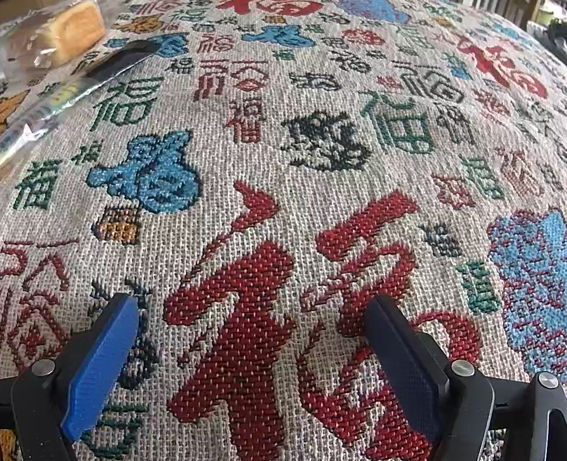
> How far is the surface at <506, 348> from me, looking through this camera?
about 11.4 centimetres
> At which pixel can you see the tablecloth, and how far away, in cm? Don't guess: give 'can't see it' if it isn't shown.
<306, 175>, 15.9 centimetres
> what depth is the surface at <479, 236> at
about 14.5 centimetres
